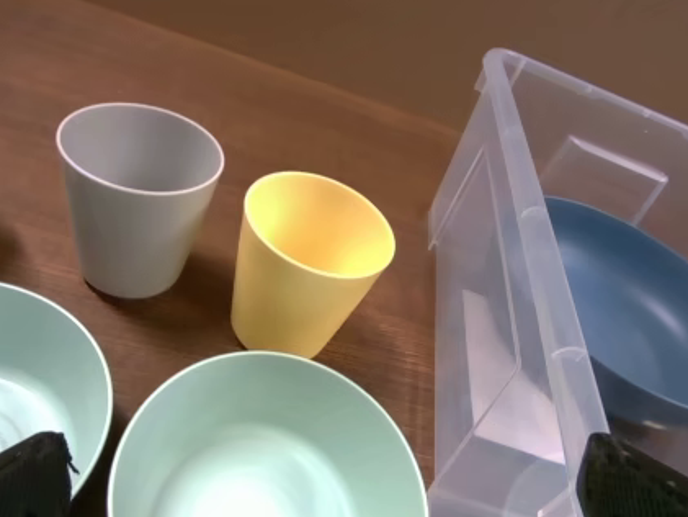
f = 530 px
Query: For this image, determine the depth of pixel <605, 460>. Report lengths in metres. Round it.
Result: 0.09 m.
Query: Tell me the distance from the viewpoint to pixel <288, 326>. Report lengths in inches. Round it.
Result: 10 in.
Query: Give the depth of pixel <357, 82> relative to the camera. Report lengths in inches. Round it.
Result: 23 in.
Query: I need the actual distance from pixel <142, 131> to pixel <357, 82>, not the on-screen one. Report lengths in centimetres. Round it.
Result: 35 cm.
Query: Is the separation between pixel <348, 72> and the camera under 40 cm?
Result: Nope.
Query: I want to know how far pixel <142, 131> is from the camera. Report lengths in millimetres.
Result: 284 mm.
